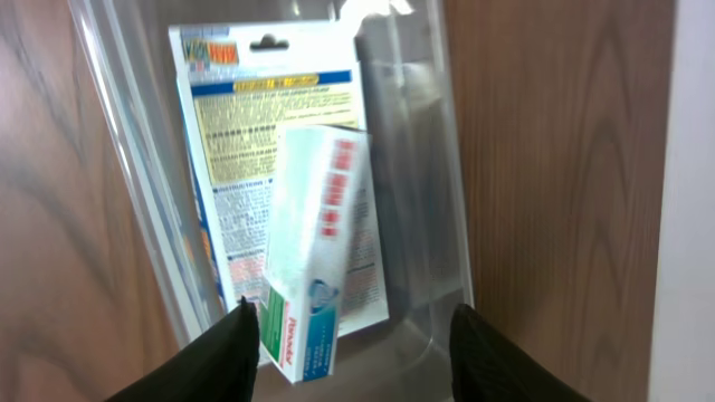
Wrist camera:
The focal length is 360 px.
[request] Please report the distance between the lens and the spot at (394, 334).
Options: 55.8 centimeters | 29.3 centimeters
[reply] 29.3 centimeters
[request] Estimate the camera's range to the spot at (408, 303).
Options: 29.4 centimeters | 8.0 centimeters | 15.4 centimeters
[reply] 29.4 centimeters
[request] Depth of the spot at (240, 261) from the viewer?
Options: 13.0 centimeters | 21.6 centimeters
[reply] 21.6 centimeters
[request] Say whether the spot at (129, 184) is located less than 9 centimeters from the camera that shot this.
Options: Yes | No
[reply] No
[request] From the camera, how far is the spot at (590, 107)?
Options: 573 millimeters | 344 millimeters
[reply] 344 millimeters
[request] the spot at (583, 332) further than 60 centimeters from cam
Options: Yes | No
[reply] No
